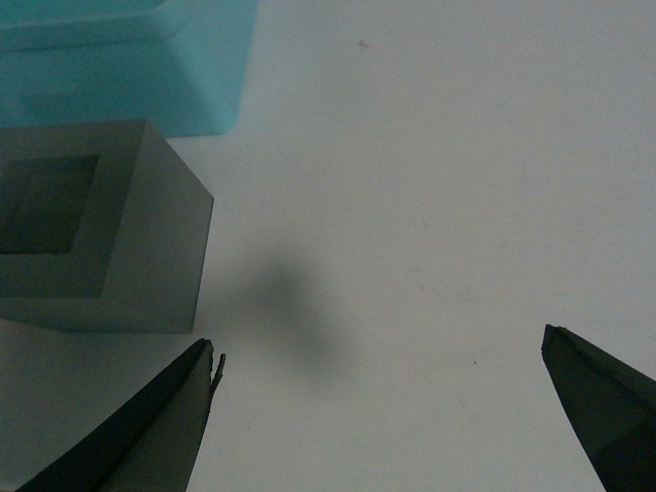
### For this image, is the slotted cube at (97, 240) less than 0.3 meters away from the camera?
A: No
B: Yes
B

### how far the slotted cube at (97, 240) from the spot at (435, 216)
A: 0.18 meters
B: 0.04 meters
C: 0.02 meters
D: 0.08 meters
A

### Is the spot at (371, 318) farther from the camera than the spot at (240, 148), or is it the other way around?
A: the spot at (240, 148)
B: the spot at (371, 318)
A

### Give the depth of the spot at (446, 237) relative to the camera.
A: 0.24 meters
B: 0.14 meters
C: 0.43 meters
D: 0.75 meters
A

### In three-dimensional space, how far apart are the spot at (158, 258) and the spot at (609, 374)?
A: 0.13 meters
B: 0.19 meters
B

### please estimate depth for the spot at (158, 258)
A: 0.21 meters
B: 0.11 meters
A

